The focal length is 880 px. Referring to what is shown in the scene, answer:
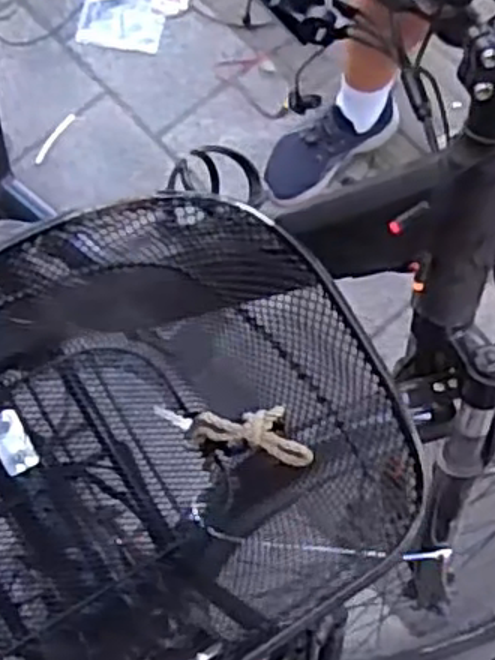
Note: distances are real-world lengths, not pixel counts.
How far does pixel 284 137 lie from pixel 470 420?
0.836m

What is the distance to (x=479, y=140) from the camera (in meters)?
0.614

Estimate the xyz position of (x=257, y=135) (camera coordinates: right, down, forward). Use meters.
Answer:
(0.013, -0.339, 1.582)

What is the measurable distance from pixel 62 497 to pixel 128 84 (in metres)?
1.078

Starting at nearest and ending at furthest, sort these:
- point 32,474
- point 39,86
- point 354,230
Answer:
point 32,474 < point 354,230 < point 39,86

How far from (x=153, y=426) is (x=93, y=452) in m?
0.050

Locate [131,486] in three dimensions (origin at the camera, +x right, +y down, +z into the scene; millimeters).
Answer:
(-88, 118, 648)

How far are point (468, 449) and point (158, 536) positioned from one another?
30.5 cm

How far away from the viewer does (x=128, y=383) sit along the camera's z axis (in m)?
0.647

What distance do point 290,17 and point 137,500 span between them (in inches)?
20.72

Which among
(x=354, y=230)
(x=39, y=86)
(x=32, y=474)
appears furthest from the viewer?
(x=39, y=86)

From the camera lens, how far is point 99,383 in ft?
2.111

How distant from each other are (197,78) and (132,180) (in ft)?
0.714

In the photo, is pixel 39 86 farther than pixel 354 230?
Yes

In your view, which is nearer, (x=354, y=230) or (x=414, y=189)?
(x=414, y=189)

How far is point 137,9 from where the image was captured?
1.595 m

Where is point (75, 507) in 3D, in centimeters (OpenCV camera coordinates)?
(-12.8, 13.3, 64.0)

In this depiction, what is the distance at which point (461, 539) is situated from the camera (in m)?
1.041

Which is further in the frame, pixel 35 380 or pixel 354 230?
pixel 354 230

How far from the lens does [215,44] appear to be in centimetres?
158.2

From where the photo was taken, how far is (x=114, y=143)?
1515 mm

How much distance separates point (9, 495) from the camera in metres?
0.626

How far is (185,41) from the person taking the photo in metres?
1.586
